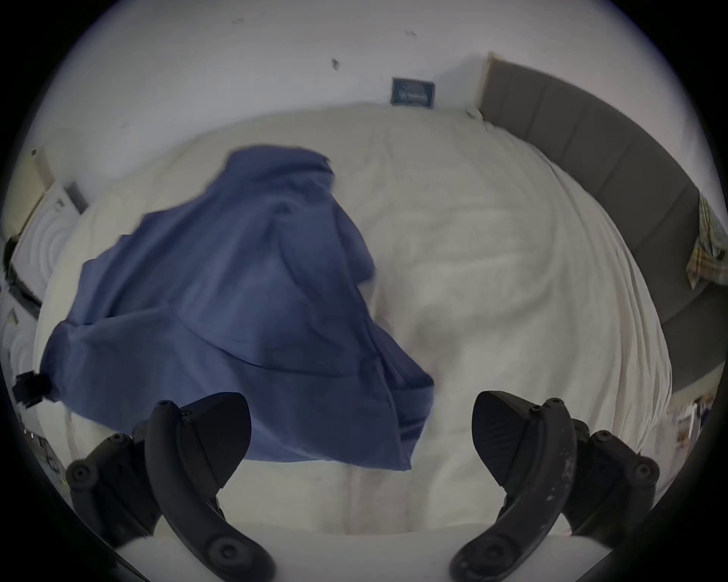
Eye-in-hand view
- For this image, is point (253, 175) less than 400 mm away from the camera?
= Yes.
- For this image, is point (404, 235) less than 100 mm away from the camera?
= No.
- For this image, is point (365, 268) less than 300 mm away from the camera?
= Yes.
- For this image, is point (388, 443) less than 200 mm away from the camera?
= Yes.
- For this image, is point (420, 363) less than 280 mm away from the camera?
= Yes.
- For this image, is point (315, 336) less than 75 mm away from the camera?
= No.
